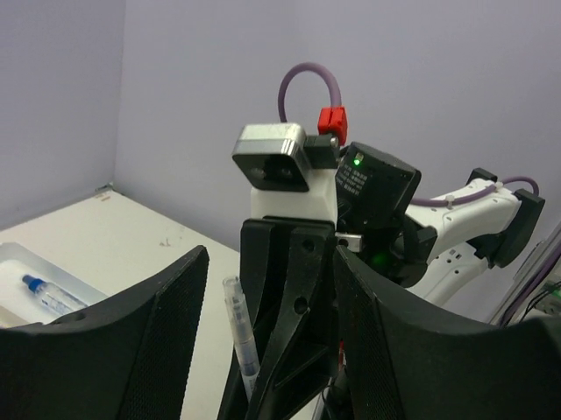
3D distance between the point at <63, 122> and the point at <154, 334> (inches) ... 33.5
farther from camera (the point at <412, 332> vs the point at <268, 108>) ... point at <268, 108>
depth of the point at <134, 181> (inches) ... 37.8
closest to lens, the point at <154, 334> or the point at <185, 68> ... point at <154, 334>
